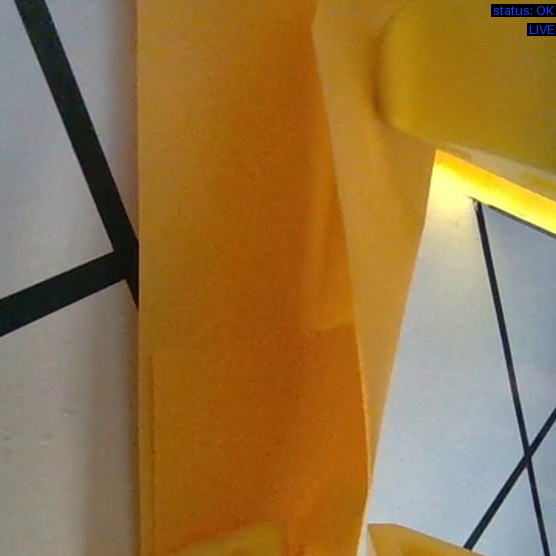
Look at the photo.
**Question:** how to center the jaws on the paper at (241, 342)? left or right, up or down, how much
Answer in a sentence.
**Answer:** Relative to where the gripper currently aims, the paper at (241, 342) lies 0.013 m left and 0.029 m up.

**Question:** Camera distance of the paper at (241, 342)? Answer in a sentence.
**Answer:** By my estimate, the paper at (241, 342) is 0.094 m from the camera.

